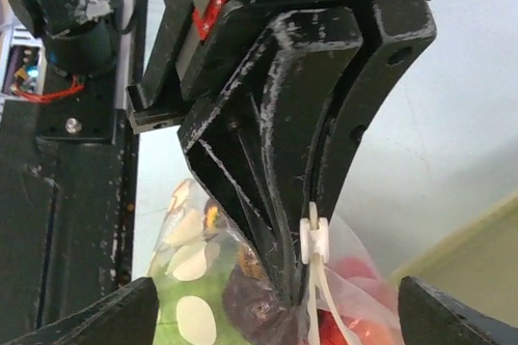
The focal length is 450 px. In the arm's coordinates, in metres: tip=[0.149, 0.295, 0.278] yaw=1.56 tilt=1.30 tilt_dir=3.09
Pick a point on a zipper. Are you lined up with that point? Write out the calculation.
Zipper: pixel (315, 240)
Where the gripper would land if lowered straight down: (257, 323)
Error right in the picture ≈ 0.014 m
Error up in the picture ≈ 0.019 m
Picture right, in the arm's axes = (cos(yaw), sin(yaw)) = (cos(1.56), sin(1.56)) = (0.011, 1.000)
Picture up, in the arm's axes = (-sin(yaw), cos(yaw)) = (-1.000, 0.011)
Move = error right * picture right + error up * picture up = 0.014 * (0.011, 1.000) + 0.019 * (-1.000, 0.011) = (-0.019, 0.014) m
Goal = tip + move = (0.149, 0.295) + (-0.019, 0.014) = (0.130, 0.309) m
Distance to move = sqrt((-0.019)^2 + 0.014^2) = 0.024 m
Lined up (within 0.02 m)? 0.024 >= 0.02, so no
